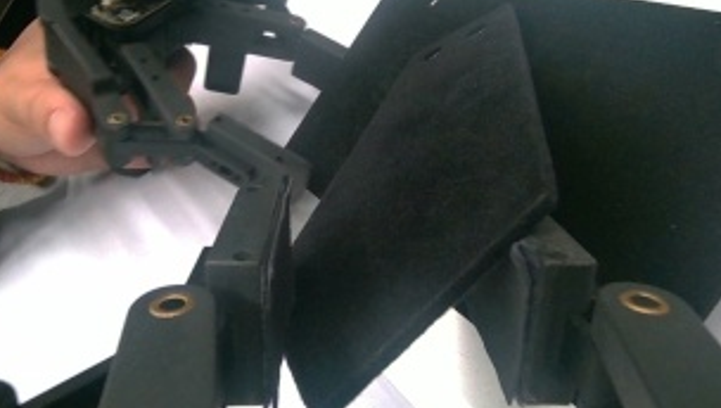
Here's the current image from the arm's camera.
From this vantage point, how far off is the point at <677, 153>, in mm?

Approx. 126 millimeters

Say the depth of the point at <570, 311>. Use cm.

Approx. 7.3 centimeters

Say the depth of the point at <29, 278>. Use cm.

Approx. 25.6 centimeters

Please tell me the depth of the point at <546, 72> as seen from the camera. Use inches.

Approx. 5.9 inches

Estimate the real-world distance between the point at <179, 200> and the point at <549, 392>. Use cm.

Approx. 21.2 centimeters

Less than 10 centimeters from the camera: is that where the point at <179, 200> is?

No

